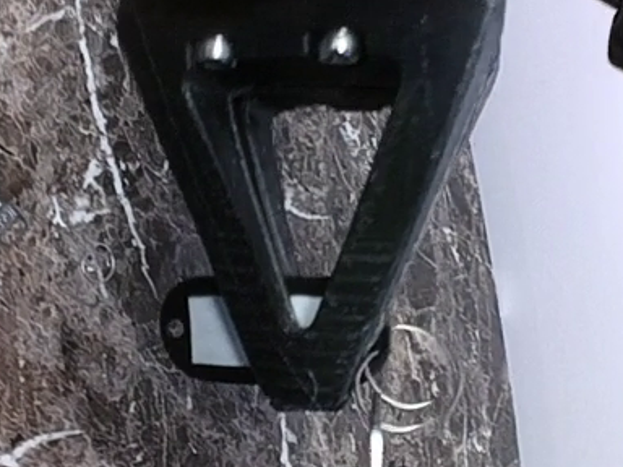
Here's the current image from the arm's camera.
Q: closer one? the spot at pixel x=396, y=86 / the spot at pixel x=568, y=21
A: the spot at pixel x=396, y=86
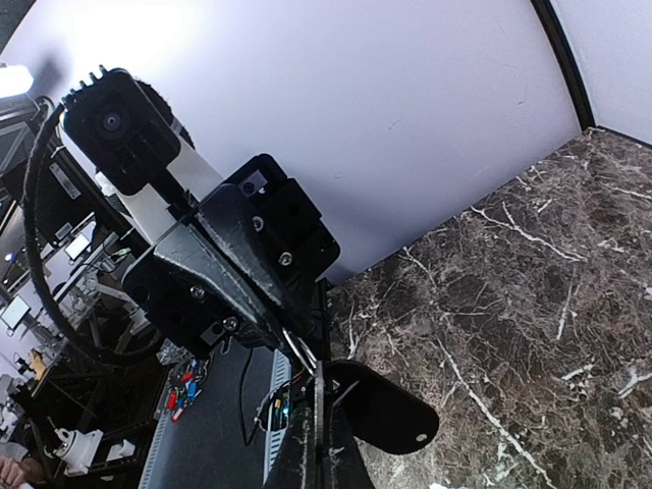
Q: closer one? the spot at pixel x=95, y=397 / the spot at pixel x=354, y=307
A: the spot at pixel x=354, y=307
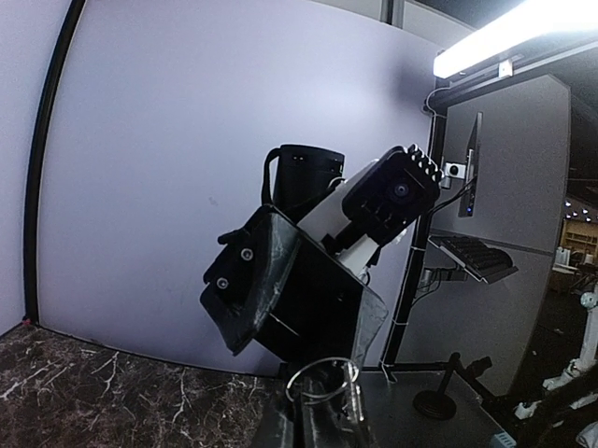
Q: closer one? the spot at pixel x=306, y=397 / the spot at pixel x=433, y=28
A: the spot at pixel x=306, y=397
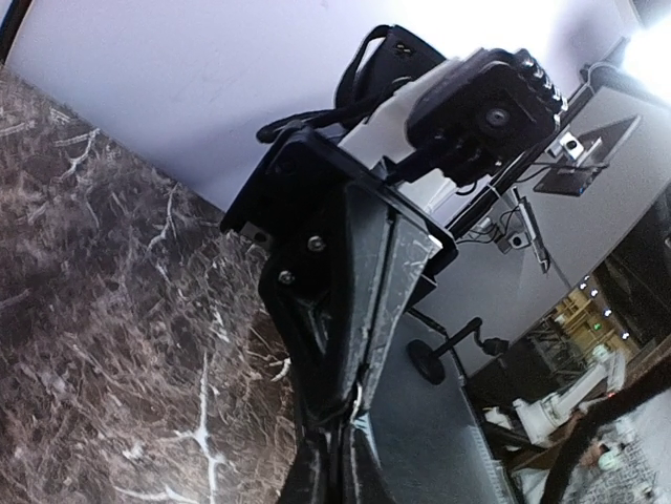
Q: closer one? the spot at pixel x=188, y=282 / the spot at pixel x=85, y=292
A: the spot at pixel x=85, y=292
